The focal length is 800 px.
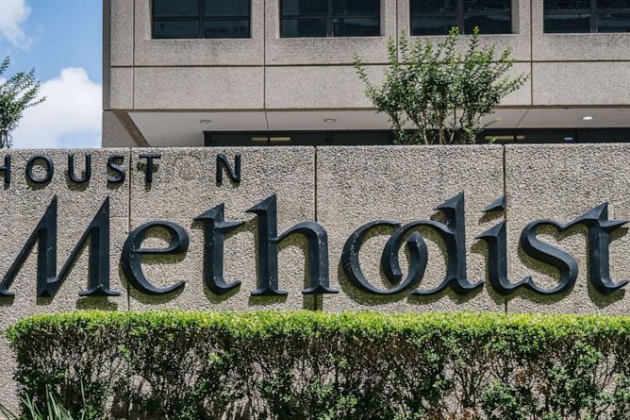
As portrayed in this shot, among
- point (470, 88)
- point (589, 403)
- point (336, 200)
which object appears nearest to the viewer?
point (589, 403)

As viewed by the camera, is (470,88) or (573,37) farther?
(573,37)

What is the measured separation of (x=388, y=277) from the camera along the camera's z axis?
7.81 metres

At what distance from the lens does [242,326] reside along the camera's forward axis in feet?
21.6

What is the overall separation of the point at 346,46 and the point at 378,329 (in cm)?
1058

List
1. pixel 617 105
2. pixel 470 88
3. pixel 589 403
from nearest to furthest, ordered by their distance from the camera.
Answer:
pixel 589 403 → pixel 470 88 → pixel 617 105

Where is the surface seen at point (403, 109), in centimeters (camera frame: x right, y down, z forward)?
(112, -126, 1011)

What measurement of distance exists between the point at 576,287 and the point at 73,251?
5.01 meters

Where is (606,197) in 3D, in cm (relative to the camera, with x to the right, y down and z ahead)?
(289, -12, 783)

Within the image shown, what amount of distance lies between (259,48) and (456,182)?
359 inches

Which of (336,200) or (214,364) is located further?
(336,200)

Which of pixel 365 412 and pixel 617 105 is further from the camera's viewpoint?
pixel 617 105

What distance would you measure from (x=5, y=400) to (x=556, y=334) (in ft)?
17.5

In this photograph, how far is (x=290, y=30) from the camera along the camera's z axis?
54.9ft

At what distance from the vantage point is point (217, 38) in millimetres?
16574

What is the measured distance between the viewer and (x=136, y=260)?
312 inches

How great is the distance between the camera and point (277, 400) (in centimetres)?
638

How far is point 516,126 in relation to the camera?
17115mm

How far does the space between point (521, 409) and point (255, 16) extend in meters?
11.7

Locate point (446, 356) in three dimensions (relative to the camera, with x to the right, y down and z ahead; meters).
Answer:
(1.07, 1.18, 6.38)

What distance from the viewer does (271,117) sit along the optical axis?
16616 millimetres

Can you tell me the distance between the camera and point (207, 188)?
804 cm

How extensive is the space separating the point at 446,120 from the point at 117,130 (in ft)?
33.1
